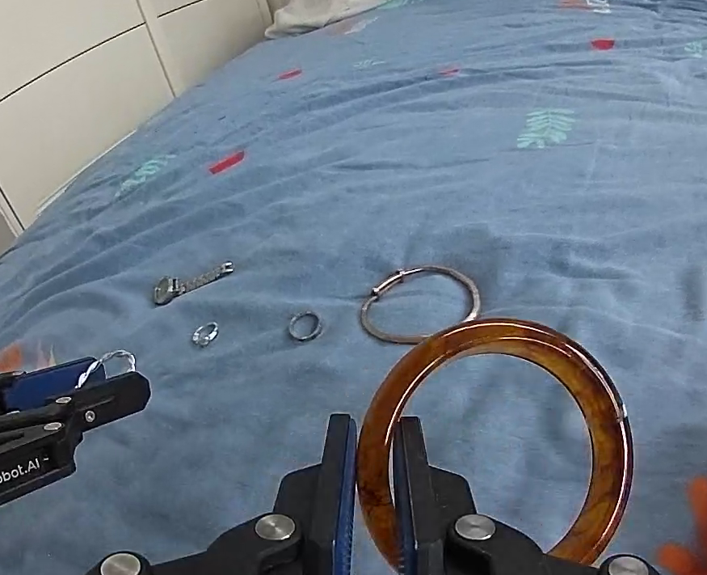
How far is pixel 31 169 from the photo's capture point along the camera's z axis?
108.1 cm

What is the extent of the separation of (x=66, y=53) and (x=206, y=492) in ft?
4.493

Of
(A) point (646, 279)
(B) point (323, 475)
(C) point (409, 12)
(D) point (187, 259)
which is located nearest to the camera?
(B) point (323, 475)

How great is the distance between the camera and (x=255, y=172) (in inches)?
19.92

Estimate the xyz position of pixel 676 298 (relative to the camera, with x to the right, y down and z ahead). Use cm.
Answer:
(18.0, 0.5, 23.7)

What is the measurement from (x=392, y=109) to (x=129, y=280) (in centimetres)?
34.3

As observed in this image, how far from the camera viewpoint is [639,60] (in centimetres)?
54.0

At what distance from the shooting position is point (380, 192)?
0.402m

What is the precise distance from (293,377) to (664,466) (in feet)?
0.647

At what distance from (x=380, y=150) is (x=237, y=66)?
850mm

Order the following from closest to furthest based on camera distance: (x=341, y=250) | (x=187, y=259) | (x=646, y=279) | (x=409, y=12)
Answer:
(x=646, y=279) < (x=341, y=250) < (x=187, y=259) < (x=409, y=12)

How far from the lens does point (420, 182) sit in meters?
0.399

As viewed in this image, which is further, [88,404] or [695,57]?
[695,57]

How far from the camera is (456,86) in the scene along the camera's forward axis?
22.41 inches

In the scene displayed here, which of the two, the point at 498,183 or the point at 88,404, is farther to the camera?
the point at 498,183

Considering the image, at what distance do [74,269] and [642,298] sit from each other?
1.666 feet

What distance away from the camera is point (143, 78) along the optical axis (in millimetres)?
1379

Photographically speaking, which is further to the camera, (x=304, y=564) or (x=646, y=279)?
(x=646, y=279)

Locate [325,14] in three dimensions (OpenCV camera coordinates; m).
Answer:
(-0.086, -0.774, 1.262)

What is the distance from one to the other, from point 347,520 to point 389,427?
34mm

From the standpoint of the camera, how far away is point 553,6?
0.862 m

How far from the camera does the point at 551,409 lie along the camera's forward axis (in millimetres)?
210

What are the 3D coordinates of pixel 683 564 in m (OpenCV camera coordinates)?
(0.122, 0.103, 0.134)
